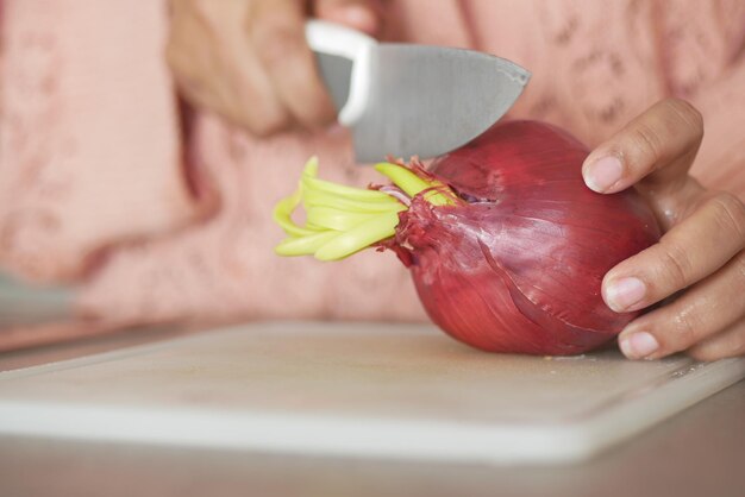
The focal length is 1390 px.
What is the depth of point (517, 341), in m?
0.42
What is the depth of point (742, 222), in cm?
41.9
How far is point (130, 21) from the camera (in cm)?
64.4
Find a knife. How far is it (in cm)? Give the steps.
Pixel: (411, 90)
Edge pixels: (323, 76), (508, 107)
Span in pixels = sqrt((508 - 323)^2 + (107 - 76)^2) = 188 px
Real span: about 6.5 cm
Distance from the camera = focal length * real span / span in pixels = 1390 * 6.5 / 188 = 48.1 cm
